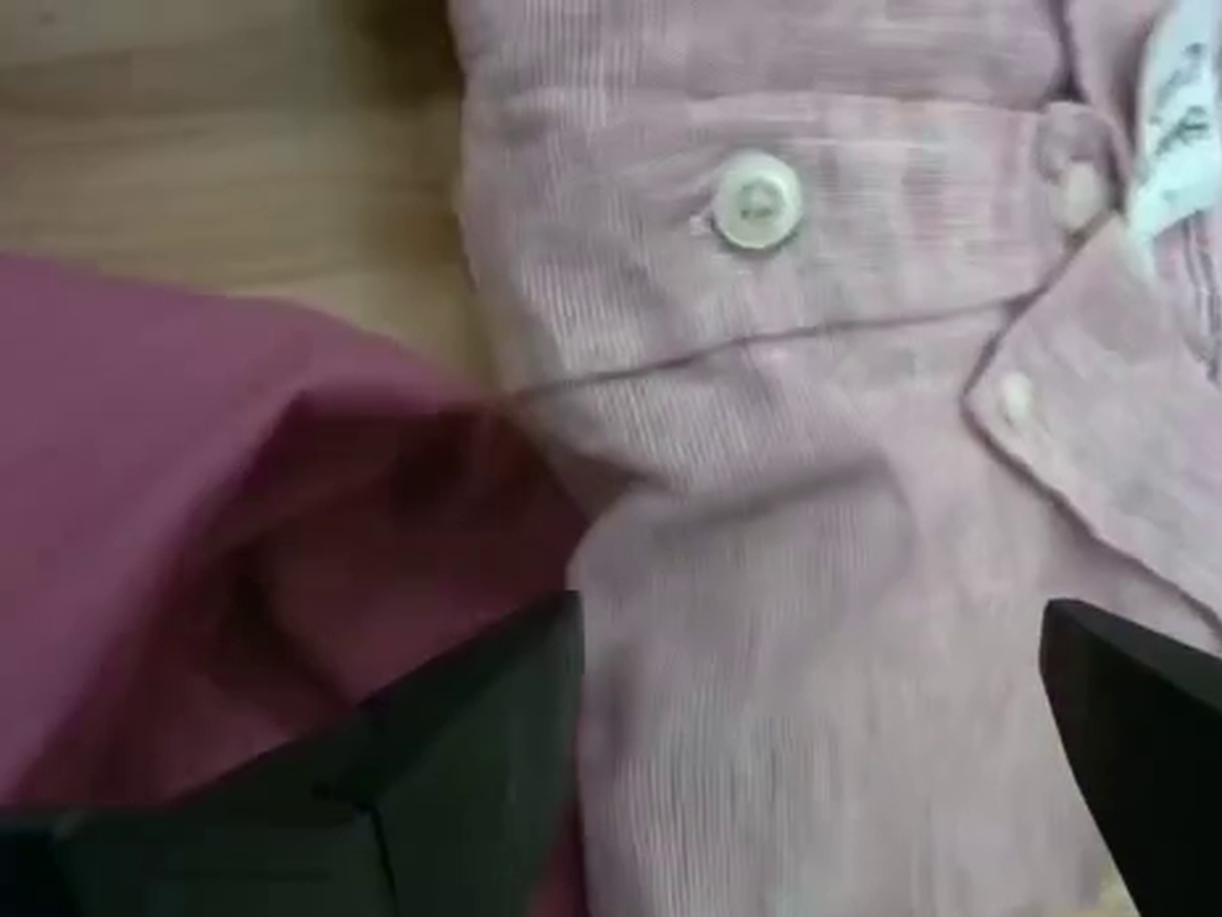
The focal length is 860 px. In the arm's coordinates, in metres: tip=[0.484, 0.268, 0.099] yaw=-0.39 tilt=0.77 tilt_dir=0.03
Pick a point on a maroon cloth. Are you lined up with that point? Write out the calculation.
Maroon cloth: pixel (127, 501)
Spot straight below the gripper: (751, 614)
Error right in the picture ≈ -0.069 m
Error up in the picture ≈ 0.019 m
Picture right, in the arm's axes = (cos(yaw), sin(yaw)) = (cos(-0.39), sin(-0.39)) = (0.925, -0.380)
Picture up, in the arm's axes = (-sin(yaw), cos(yaw)) = (0.380, 0.925)
Move = error right · picture right + error up · picture up = -0.069 · (0.925, -0.380) + 0.019 · (0.380, 0.925) = (-0.057, 0.044) m
Goal = tip + move = (0.484, 0.268) + (-0.057, 0.044) = (0.427, 0.312) m
Length of the move = √((-0.057)² + 0.044²) = 0.072 m
Lined up (within 0.02 m)? 0.072 ≥ 0.02, so no
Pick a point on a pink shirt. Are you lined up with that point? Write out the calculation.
Pink shirt: pixel (946, 528)
Spot straight below the gripper: (751, 614)
Error right in the picture ≈ 0.038 m
Error up in the picture ≈ 0.010 m
Picture right, in the arm's axes = (cos(yaw), sin(yaw)) = (cos(-0.39), sin(-0.39)) = (0.925, -0.380)
Picture up, in the arm's axes = (-sin(yaw), cos(yaw)) = (0.380, 0.925)
Move = error right · picture right + error up · picture up = 0.038 · (0.925, -0.380) + 0.010 · (0.380, 0.925) = (0.039, -0.005) m
Goal = tip + move = (0.484, 0.268) + (0.039, -0.005) = (0.523, 0.263) m
Length of the move = √(0.039² + (-0.005)²) = 0.039 m
Lined up (within 0.02 m)? 0.039 ≥ 0.02, so no
